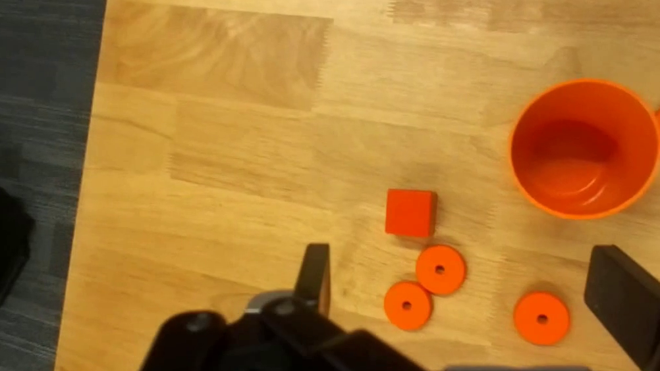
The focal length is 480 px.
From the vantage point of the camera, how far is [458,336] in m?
0.352

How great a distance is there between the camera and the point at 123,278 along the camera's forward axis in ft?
1.508

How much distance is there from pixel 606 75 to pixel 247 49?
280 mm

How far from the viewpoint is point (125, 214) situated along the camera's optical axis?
18.17 inches

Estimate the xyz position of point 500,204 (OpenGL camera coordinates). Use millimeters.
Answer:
(125, -14, -345)

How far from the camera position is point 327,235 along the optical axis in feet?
1.284

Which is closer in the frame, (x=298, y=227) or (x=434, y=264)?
(x=434, y=264)

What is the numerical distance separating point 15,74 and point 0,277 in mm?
627

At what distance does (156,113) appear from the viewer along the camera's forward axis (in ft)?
1.481

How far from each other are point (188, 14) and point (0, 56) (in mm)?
1508

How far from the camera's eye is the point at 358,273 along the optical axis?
381 mm

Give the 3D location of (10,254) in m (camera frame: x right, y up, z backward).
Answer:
(-0.955, -0.211, -1.526)

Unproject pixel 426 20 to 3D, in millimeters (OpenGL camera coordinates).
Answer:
(74, 125, -369)

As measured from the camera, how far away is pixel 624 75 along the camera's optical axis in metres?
0.320

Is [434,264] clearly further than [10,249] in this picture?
No

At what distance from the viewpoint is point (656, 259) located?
30.8cm

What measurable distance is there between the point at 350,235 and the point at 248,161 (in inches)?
4.31

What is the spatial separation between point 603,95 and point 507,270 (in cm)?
14.0

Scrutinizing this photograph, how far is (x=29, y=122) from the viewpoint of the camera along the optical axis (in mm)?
1571

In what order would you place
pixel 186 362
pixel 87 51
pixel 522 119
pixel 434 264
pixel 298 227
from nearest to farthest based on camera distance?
pixel 186 362 < pixel 522 119 < pixel 434 264 < pixel 298 227 < pixel 87 51

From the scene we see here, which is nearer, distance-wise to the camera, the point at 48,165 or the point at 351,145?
the point at 351,145

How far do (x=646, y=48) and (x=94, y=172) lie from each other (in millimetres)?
471

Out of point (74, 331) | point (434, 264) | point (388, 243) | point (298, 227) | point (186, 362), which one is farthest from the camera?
point (74, 331)
